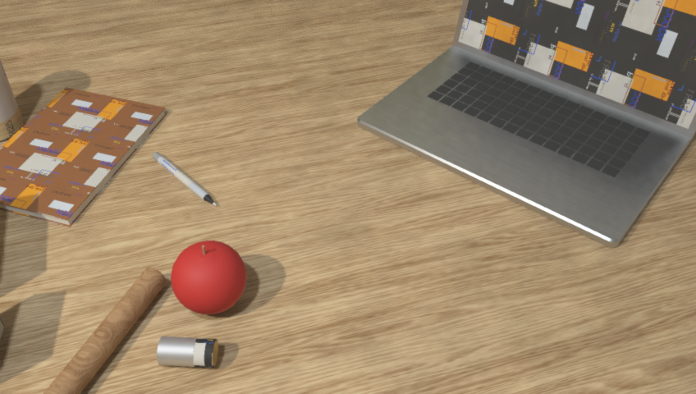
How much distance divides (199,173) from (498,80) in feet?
1.408

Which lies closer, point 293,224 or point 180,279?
point 180,279

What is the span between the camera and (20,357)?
654mm

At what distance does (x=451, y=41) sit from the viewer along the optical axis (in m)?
1.078

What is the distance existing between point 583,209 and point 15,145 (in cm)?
67.8

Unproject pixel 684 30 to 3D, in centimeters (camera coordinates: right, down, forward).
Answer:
(40.5, -20.0, 85.1)

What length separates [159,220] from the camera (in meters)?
0.788

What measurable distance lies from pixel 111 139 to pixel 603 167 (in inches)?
23.59

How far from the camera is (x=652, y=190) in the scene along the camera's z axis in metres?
0.813

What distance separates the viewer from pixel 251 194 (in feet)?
2.691

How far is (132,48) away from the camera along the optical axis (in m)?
1.056

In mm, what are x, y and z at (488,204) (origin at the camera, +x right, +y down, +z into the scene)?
(161, 9, 811)

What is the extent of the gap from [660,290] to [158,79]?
0.697m

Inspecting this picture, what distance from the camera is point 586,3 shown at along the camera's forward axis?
2.985 feet

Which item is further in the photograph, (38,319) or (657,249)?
(657,249)

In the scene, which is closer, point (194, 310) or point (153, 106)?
point (194, 310)

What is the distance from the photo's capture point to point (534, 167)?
0.841m
